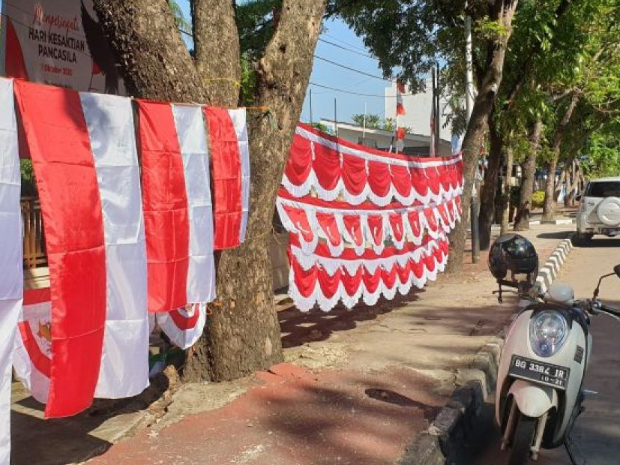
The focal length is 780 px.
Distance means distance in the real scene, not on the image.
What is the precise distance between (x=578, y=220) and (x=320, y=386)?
15840mm

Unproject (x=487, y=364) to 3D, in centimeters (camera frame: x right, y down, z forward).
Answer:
(153, 113, 679)

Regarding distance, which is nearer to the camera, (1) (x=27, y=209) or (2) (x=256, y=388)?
(2) (x=256, y=388)

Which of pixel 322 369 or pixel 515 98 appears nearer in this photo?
pixel 322 369

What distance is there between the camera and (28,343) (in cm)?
410

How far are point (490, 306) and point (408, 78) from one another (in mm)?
9143

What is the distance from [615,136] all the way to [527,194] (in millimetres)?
15890

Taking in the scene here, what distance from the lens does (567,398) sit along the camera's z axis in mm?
4464

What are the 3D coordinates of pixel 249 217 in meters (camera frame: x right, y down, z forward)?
(-0.47, -0.12, 6.04)

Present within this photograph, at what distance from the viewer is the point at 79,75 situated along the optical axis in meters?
9.29

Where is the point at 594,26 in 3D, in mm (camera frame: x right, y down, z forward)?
(5988, -4346, 16733)

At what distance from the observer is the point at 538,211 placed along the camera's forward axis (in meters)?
43.6

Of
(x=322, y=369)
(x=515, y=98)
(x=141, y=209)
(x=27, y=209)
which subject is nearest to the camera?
(x=141, y=209)

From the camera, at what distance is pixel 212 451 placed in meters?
4.72

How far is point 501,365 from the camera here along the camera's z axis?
4.78 m

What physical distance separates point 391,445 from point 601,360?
341cm

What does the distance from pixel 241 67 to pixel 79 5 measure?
3674 millimetres

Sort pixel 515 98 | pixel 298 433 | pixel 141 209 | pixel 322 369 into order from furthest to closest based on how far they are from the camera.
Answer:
pixel 515 98 > pixel 322 369 > pixel 298 433 > pixel 141 209

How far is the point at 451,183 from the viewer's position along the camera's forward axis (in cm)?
1194

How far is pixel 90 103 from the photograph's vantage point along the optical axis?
13.1 feet

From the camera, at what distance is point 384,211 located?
878 centimetres

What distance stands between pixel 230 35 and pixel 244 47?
8.24 meters
